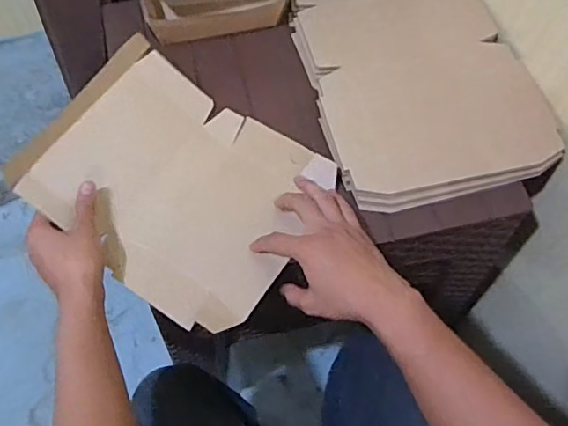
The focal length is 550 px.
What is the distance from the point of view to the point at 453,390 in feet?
1.490

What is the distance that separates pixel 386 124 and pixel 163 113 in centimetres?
27.1

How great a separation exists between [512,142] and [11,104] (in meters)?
1.289

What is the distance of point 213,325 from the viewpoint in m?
0.551

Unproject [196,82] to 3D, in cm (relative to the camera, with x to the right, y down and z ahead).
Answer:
(-11.3, -16.9, 70.6)

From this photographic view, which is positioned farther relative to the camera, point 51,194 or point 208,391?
point 208,391

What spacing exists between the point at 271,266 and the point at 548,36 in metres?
0.415

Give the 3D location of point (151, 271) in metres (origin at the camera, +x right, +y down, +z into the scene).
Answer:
(-0.145, 0.064, 0.586)

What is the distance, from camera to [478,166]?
2.092 ft

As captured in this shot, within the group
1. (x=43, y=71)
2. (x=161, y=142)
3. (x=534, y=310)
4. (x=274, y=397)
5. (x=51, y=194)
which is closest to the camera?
(x=51, y=194)

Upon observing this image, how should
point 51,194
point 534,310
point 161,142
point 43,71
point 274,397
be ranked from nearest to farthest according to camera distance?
point 51,194, point 161,142, point 534,310, point 274,397, point 43,71

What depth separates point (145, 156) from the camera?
652mm

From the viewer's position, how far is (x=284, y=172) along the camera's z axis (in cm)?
65.0

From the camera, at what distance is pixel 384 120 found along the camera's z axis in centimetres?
66.8

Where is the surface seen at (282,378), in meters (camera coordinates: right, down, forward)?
(-0.004, 0.350, 1.139)

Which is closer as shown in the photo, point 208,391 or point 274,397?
point 208,391

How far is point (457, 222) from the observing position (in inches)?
24.78

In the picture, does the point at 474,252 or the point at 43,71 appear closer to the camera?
the point at 474,252

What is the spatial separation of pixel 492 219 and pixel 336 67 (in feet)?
0.869

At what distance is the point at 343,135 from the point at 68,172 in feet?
1.055

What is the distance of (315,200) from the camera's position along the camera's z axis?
57.2cm

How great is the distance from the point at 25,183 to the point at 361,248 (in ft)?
1.215

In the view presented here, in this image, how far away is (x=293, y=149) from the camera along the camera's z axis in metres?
0.657
